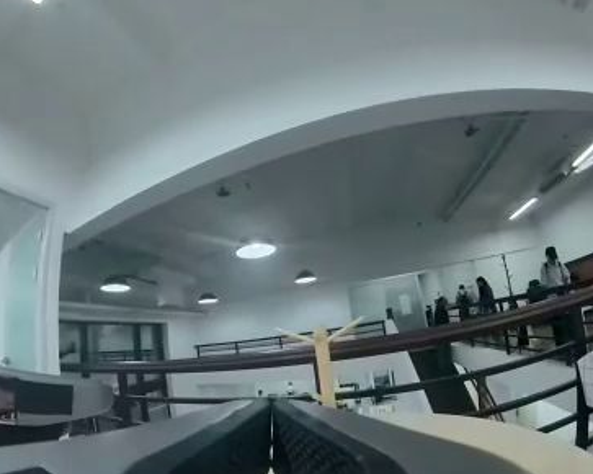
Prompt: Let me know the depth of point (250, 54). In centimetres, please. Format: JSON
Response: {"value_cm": 179.9}

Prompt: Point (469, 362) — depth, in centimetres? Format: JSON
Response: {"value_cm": 397.7}

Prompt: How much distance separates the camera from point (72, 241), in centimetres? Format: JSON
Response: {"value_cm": 181.2}

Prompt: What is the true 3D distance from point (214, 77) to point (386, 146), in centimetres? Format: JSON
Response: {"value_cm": 263.4}

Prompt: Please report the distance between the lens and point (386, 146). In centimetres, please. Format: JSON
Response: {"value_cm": 357.3}

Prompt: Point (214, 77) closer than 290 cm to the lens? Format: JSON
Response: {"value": true}

